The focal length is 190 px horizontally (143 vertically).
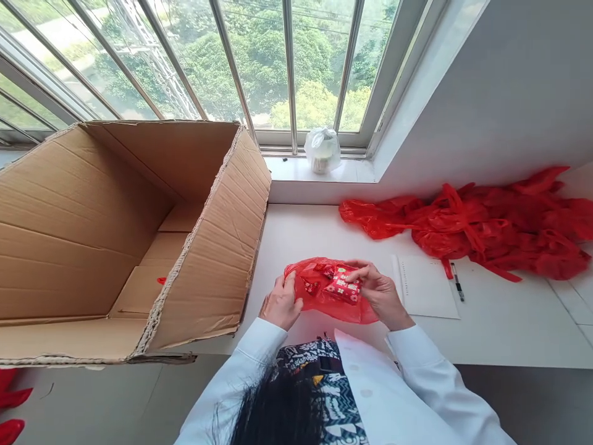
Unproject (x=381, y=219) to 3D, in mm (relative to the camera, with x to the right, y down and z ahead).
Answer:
(314, -15, 699)

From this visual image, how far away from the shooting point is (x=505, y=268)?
0.599 m

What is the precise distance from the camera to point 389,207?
2.327 ft

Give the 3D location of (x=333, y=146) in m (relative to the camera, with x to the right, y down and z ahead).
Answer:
(0.099, -0.273, 0.520)

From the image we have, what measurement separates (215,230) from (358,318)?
417 millimetres

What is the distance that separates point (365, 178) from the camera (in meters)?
0.635

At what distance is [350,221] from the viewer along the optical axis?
2.198 feet

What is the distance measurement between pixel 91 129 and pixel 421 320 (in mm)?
1009

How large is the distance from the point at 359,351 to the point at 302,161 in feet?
2.332

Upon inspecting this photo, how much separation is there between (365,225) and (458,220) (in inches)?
10.37

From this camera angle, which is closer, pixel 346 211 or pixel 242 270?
pixel 242 270

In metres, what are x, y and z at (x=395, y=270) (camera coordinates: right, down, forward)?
(0.315, 0.202, 0.605)

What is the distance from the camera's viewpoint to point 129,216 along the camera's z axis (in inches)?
22.68

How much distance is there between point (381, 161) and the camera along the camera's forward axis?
2.032ft

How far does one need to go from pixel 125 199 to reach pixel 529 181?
1.155 m

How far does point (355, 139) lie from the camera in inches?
27.12

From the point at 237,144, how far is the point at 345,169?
0.399 metres

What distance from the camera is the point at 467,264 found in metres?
0.627

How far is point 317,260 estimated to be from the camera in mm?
468
